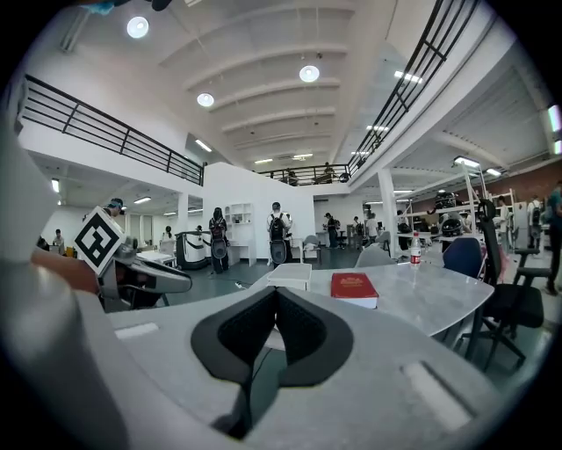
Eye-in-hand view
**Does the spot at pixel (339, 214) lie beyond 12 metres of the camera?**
nope

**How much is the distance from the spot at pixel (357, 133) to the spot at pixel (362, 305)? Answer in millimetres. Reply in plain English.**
Taking depth into account, the spot at pixel (357, 133) and the spot at pixel (362, 305) are 7914 millimetres apart.

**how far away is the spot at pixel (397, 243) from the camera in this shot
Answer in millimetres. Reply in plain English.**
The range from the camera to the spot at pixel (397, 243) is 2525 millimetres.

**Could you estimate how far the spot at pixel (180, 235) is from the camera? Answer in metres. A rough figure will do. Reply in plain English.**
The camera is separated from the spot at pixel (180, 235) by 3.12 metres.

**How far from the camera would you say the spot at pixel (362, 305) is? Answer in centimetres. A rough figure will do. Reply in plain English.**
Measured from the camera, the spot at pixel (362, 305) is 37 centimetres away.

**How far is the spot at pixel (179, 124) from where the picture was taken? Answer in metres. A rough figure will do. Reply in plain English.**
Seen from the camera, the spot at pixel (179, 124) lies at a depth of 3.44 metres.

